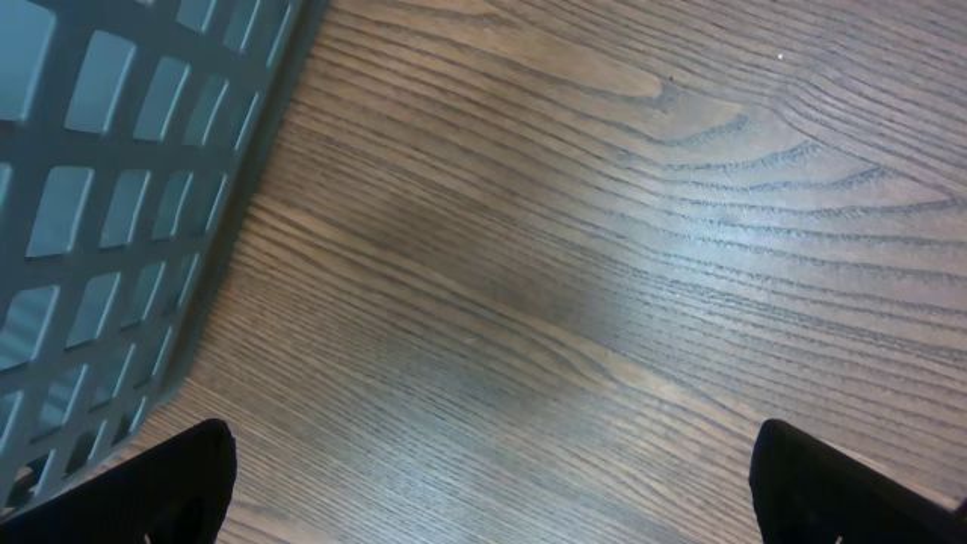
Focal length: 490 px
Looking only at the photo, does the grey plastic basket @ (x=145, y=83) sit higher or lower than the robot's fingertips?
higher

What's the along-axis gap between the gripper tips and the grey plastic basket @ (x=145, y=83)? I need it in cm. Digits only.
8.1

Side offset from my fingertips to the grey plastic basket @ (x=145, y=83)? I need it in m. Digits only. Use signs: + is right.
-0.099

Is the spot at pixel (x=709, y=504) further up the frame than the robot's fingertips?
no

